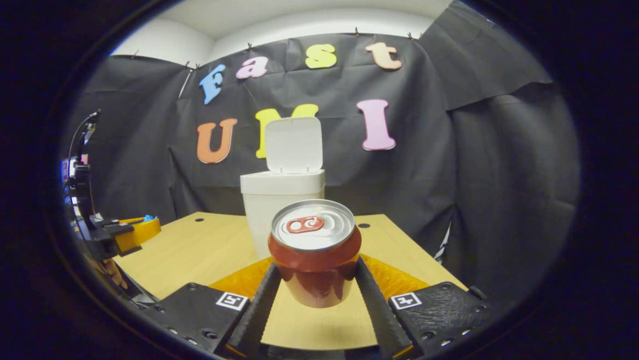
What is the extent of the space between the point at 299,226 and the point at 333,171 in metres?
0.739

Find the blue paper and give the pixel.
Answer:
(149,218)

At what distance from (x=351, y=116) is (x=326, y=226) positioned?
822 millimetres

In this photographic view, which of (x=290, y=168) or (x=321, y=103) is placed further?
(x=321, y=103)

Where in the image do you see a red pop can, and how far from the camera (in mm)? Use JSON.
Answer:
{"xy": [315, 254], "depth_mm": 91}

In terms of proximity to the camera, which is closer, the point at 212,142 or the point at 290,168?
the point at 290,168

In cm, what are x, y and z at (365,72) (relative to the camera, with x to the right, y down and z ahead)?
(25.7, -68.6, 77.8)

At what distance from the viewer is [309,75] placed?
0.844 meters

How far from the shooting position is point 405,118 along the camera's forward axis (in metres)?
0.759

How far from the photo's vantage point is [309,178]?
372 mm

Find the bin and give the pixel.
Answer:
(279, 203)

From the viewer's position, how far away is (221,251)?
492mm

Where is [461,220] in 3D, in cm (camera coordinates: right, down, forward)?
(74.6, 24.2, 66.4)

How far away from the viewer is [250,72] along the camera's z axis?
34.27 inches

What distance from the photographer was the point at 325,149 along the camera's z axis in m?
0.841

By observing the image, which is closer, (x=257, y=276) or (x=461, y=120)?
(x=257, y=276)

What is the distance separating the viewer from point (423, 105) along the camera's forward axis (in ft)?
2.381

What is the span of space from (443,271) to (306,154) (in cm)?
55.7

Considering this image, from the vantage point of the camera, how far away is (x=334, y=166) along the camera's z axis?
0.834 metres

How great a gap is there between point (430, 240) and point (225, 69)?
185.3 centimetres
